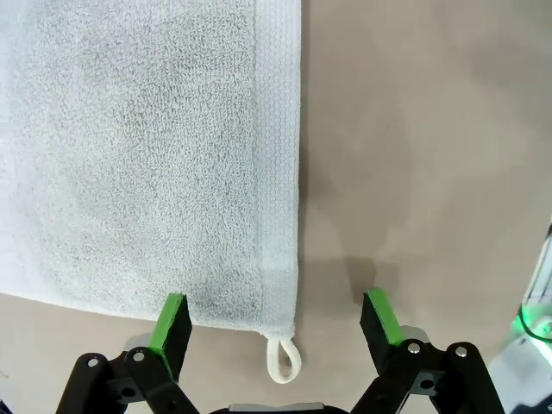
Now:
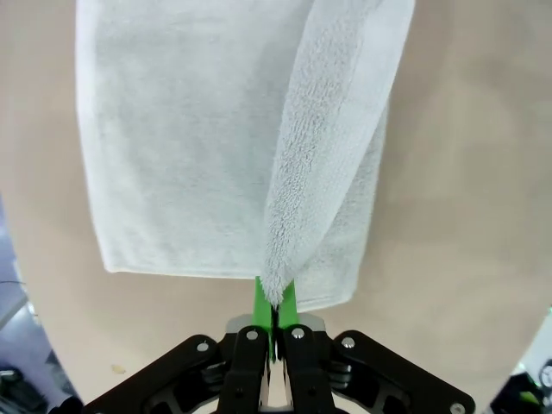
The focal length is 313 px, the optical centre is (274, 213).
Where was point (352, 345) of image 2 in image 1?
on the gripper
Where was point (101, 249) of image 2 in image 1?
out of view
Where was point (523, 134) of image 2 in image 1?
[326, 69]
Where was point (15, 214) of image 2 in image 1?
out of view
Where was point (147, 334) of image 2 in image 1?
out of view
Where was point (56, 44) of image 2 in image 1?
out of view
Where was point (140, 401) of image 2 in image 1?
on the gripper
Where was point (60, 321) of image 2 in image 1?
out of view
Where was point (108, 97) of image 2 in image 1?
out of view
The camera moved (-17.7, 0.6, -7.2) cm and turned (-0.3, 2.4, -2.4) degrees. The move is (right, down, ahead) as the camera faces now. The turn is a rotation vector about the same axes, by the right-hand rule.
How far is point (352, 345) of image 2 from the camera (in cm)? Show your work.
Same point in image 1: it moves with the camera, so can't triangulate
Depth by eye ≈ 9.8 cm
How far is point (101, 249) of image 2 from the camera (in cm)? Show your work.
Same point in image 1: out of view, so can't triangulate
Depth by eye ≈ 23.6 cm
